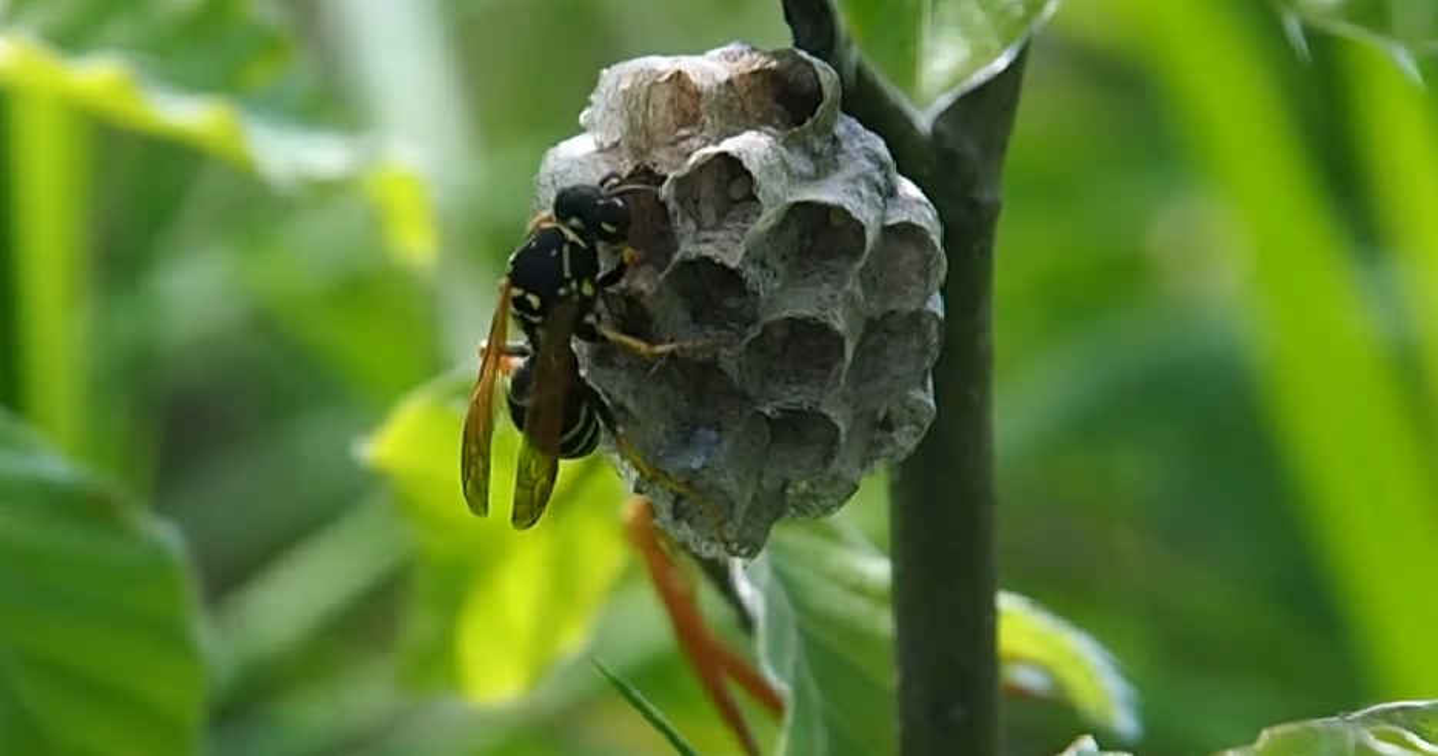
The green leaf @ column 494, row 564 has a width of 0.7 in.
At full length, the wasp @ column 547, row 347 measures close to 0.6 in.
Seen from the camera, the green leaf @ column 494, row 564 lies at a depth of 7.1 in.
